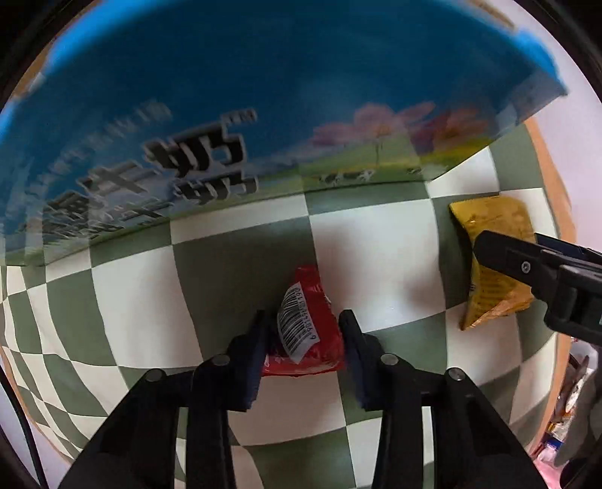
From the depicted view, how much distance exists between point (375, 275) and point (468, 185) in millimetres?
100

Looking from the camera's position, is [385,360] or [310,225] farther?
[310,225]

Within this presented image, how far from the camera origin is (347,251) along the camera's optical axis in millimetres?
126

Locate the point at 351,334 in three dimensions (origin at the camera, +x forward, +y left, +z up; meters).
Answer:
(0.096, -0.022, -0.035)

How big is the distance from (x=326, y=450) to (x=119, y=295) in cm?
18.3

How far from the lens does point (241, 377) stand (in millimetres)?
71

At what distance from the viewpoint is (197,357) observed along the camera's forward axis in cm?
11.6

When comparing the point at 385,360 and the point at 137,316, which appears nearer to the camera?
the point at 385,360

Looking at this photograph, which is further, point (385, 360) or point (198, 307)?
point (198, 307)

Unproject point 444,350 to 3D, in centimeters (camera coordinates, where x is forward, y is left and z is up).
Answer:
(12.4, -9.6, -6.5)

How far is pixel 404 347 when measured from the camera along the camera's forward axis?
0.124 m

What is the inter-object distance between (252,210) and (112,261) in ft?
0.360

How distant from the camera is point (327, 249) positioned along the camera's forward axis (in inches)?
4.94

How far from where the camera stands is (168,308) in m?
0.118

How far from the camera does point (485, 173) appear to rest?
0.131 metres

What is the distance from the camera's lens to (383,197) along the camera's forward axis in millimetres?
129

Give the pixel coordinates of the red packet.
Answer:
[305,331]

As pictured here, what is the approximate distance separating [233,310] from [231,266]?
24 millimetres
